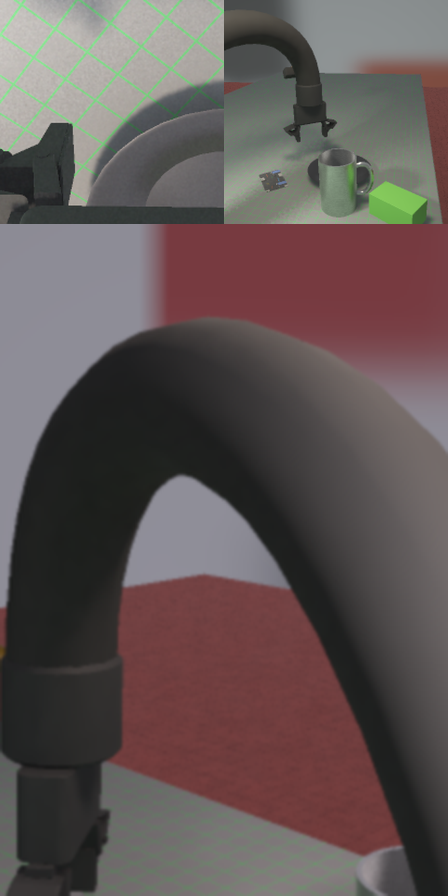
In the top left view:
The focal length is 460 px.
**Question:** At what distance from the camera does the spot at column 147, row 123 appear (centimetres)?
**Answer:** 25.9

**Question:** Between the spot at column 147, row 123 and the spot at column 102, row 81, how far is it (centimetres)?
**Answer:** 3.6

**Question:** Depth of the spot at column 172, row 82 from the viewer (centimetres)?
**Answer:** 24.6

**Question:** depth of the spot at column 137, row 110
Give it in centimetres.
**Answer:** 25.5

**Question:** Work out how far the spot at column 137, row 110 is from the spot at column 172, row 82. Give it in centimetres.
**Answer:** 2.6

